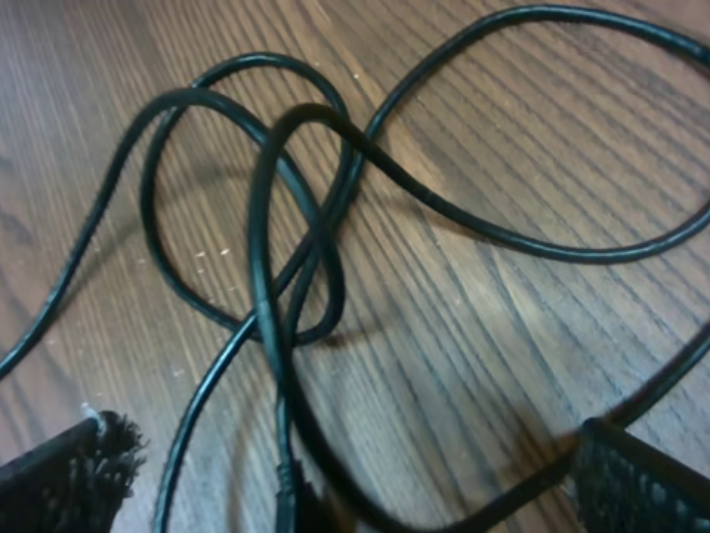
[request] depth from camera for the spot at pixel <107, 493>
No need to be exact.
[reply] 8 centimetres
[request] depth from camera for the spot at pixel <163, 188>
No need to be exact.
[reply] 20 centimetres
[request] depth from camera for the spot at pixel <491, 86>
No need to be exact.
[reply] 18 centimetres
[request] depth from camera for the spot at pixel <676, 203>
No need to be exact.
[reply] 15 centimetres
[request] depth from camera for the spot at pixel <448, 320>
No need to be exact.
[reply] 16 centimetres
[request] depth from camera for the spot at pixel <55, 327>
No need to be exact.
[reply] 20 centimetres
